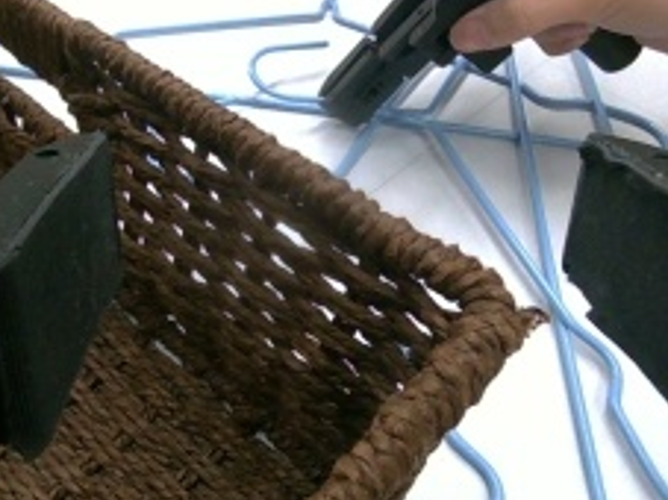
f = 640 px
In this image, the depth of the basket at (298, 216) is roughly 14.8 centimeters.
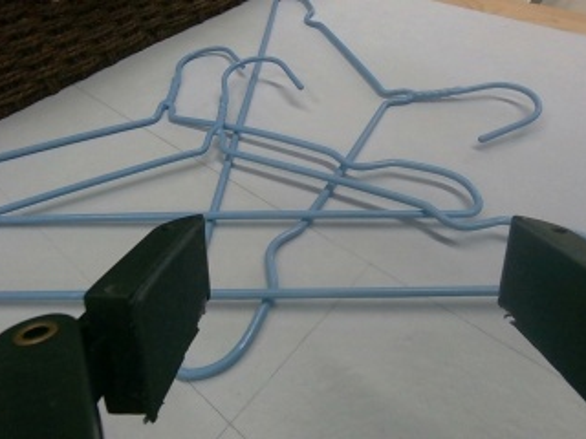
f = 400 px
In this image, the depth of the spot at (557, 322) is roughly 7.0 centimeters.
